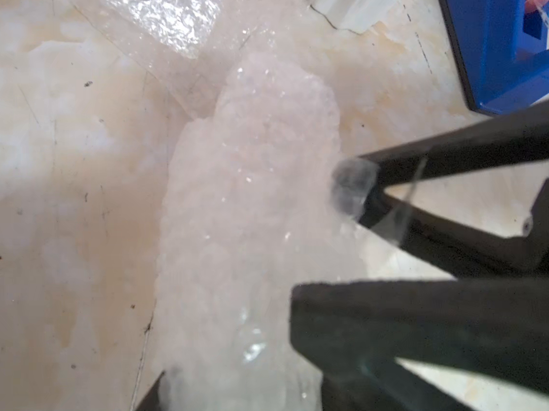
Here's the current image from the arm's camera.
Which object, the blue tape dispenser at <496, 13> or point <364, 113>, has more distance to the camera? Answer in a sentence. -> Between the blue tape dispenser at <496, 13> and point <364, 113>, the greater distance from the camera belongs to the blue tape dispenser at <496, 13>.
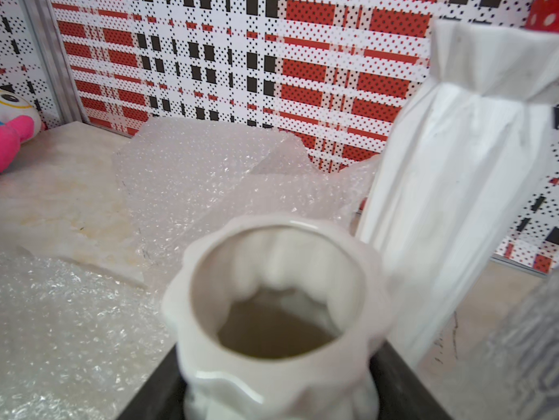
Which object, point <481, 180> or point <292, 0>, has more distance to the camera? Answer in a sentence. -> Between point <481, 180> and point <292, 0>, the greater distance from the camera belongs to point <292, 0>.
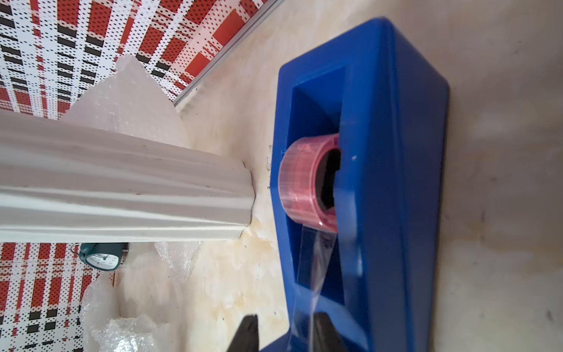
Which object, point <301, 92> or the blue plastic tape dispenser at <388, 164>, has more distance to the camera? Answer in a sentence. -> Between point <301, 92> and the blue plastic tape dispenser at <388, 164>, the greater distance from the camera belongs to point <301, 92>.
